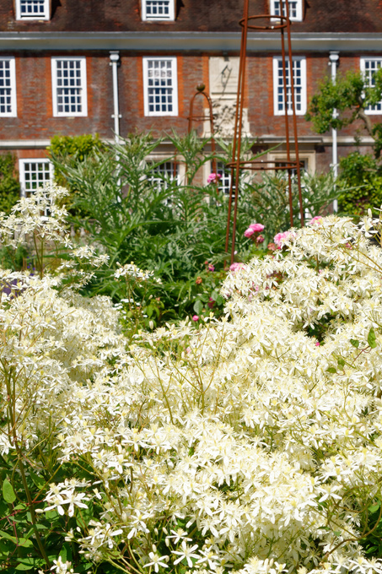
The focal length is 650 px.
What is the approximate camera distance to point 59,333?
237 cm

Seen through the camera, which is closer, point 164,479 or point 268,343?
point 164,479

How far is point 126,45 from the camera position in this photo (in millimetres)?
20536

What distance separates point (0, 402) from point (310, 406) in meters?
1.01

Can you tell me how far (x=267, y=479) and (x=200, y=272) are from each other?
3368mm

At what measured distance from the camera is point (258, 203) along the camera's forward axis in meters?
5.85

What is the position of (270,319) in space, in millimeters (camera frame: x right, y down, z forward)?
(259, 106, 2121)

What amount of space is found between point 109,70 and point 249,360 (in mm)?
19990

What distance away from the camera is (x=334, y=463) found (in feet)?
4.89

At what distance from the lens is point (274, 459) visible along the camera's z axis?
160 cm

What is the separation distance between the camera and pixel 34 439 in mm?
2050

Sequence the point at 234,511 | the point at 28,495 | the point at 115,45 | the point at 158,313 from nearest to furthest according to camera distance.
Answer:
the point at 234,511, the point at 28,495, the point at 158,313, the point at 115,45

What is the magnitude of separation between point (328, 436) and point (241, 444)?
0.92 feet

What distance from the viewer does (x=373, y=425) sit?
167 cm

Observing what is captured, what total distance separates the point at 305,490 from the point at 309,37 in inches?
829

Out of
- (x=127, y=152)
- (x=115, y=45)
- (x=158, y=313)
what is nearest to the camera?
(x=158, y=313)

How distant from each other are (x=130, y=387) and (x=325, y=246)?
0.89 metres

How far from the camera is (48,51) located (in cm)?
2042

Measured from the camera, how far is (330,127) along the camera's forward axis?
18644 millimetres

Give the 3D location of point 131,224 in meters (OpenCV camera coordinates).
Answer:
(-0.44, -0.46, 4.93)

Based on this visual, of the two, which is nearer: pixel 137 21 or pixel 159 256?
pixel 159 256

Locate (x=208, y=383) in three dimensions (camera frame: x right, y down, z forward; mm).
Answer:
(57, 312, 2096)

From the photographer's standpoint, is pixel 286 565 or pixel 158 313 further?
pixel 158 313
